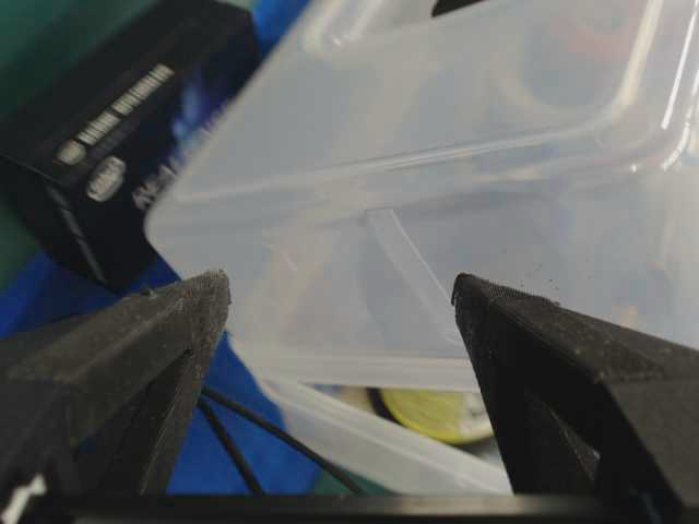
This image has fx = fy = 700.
depth of the black box seen at (110, 163)
Use cm. Number only.
Answer: 30.0
Can you tell how far pixel (212, 343) is from the camera, in cm? Number only.
Answer: 15.4
Range to pixel (587, 481), in cm? Number only.
Answer: 11.8
Please verify whether the lens is less than 30 centimeters from pixel (543, 300). Reply YES or NO.
Answer: YES.
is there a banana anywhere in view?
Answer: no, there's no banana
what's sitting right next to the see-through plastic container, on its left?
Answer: a dark box with pale printing on it is next to the container.
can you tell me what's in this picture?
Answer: a close-up of two dark gripper fingers in front of a translucent plastic container, with a dark printed box, some blue material and black cables around it.
